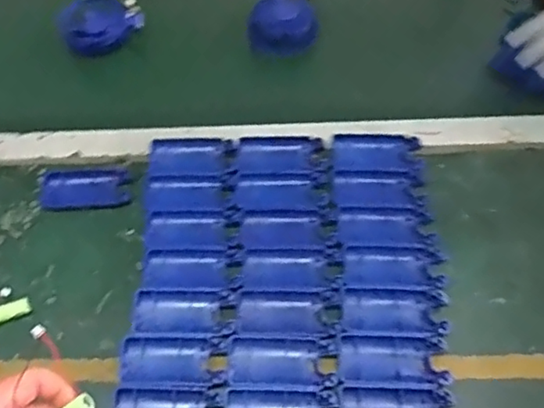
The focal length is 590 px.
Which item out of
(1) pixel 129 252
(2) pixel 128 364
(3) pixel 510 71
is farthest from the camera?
(3) pixel 510 71

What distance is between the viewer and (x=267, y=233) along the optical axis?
59.3cm

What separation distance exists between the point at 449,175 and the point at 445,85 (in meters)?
0.421

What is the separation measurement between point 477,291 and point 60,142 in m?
0.465

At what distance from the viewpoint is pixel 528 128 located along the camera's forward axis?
69.0 cm

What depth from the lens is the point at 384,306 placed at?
56.2 centimetres

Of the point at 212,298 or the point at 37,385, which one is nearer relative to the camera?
the point at 37,385

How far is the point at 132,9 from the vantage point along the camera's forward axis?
2.577 ft

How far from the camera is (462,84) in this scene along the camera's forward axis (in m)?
1.012

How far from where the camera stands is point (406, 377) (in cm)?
52.6

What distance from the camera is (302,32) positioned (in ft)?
2.439

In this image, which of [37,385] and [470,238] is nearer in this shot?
[37,385]

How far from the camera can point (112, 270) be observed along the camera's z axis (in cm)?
57.4

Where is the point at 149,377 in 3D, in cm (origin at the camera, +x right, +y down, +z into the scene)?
(-10.8, 15.4, 51.1)

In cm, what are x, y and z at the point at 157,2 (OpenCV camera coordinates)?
(-17.0, -29.9, 85.8)

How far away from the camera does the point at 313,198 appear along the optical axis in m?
0.620

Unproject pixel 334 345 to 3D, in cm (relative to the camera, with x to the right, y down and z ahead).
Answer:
(5.4, 12.7, 53.7)

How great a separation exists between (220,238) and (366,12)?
524mm

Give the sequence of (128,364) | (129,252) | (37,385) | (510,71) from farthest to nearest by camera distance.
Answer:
(510,71)
(129,252)
(128,364)
(37,385)

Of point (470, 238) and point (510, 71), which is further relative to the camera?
point (510, 71)

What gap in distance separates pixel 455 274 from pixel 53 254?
395 mm

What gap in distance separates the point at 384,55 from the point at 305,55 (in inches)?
5.24

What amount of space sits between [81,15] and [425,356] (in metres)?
0.588
